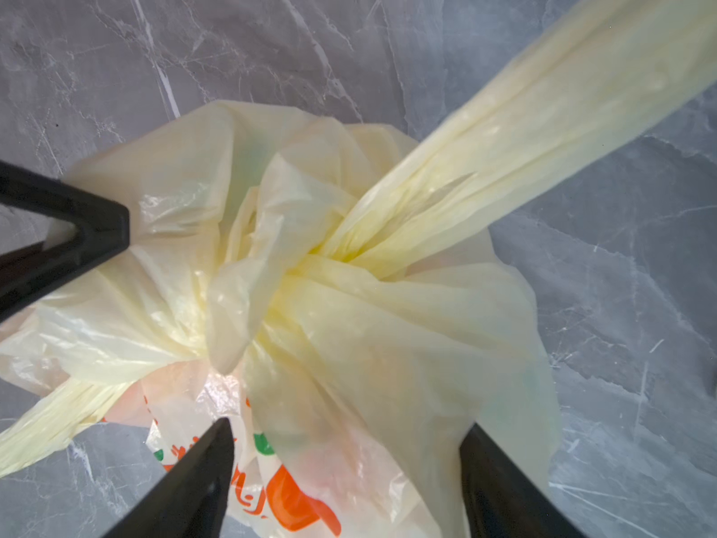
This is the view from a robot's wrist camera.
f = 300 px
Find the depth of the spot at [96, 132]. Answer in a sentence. The depth is 0.25 metres.
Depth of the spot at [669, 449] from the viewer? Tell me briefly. Somewhere near 0.21 metres.
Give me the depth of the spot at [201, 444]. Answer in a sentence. Its depth is about 0.08 metres.
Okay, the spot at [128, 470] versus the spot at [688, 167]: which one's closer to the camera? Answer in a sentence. The spot at [688, 167] is the nearer one.
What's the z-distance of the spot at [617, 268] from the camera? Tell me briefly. 0.22 metres, roughly.
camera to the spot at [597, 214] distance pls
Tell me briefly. Estimated at 0.22 metres.
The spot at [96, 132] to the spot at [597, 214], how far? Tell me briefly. Somewhere around 0.40 metres.
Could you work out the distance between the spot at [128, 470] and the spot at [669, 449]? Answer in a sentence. The distance is about 0.40 metres.
